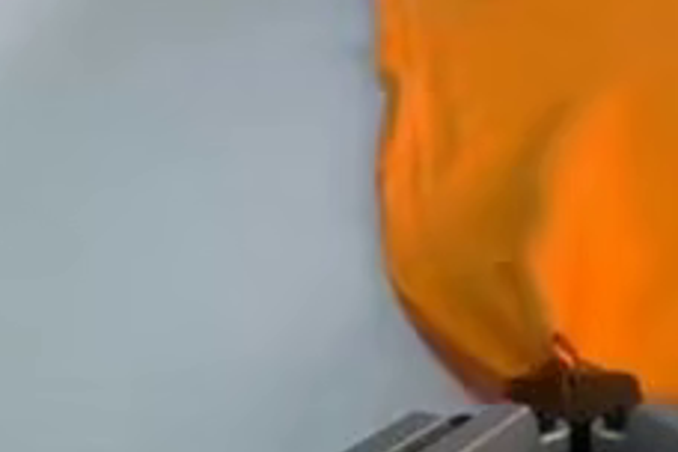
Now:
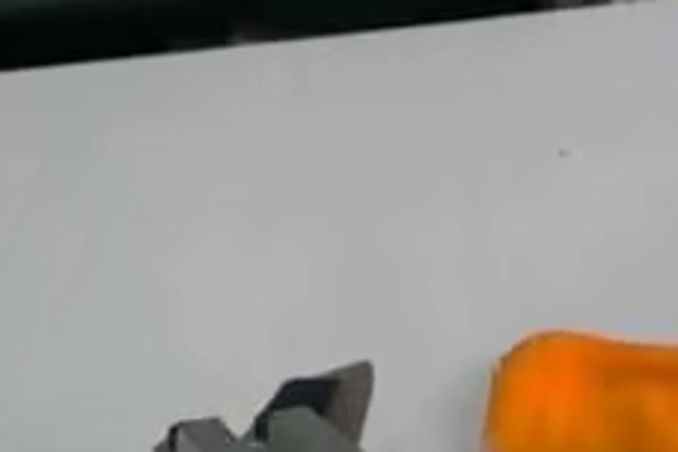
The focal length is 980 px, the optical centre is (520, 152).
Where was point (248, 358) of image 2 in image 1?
[323, 57]
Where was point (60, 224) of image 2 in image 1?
[202, 20]
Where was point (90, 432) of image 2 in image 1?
[242, 82]
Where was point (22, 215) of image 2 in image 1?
[178, 18]
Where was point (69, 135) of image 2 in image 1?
out of view
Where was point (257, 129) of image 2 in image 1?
out of view
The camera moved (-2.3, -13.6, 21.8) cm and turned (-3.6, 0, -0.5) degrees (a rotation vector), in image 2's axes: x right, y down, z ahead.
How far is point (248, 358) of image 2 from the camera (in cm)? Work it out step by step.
Same point in image 1: (323, 57)
Lens distortion: small
Corrected for the turn = (323, 57) rotated by (3.6, 0, 0.5) degrees = (323, -7)
Shift in y = -7 − 358 = -365 px
Pixels from centre = -7 − 152 = -159 px
Depth = (focal length × move down − pixels from centre × move ahead) / shift = (980 × (-13.6) − (-159) × 21.8) / (-365) = (-13328 − (-3466.2)) / (-365) = -9861.8 / (-365) = 27.0 cm
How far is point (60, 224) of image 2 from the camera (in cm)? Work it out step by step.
Same point in image 1: (202, 20)
Lens distortion: small
Corrected for the turn = (202, 20) rotated by (3.6, 0, 0.5) degrees = (200, -46)
Shift in y = -46 − 224 = -270 px
Pixels from centre = -46 − 152 = -198 px
Depth = (focal length × move down − pixels from centre × move ahead) / shift = (980 × (-13.6) − (-198) × 21.8) / (-270) = (-13328 − (-4316.4)) / (-270) = -9011.6 / (-270) = 33.4 cm
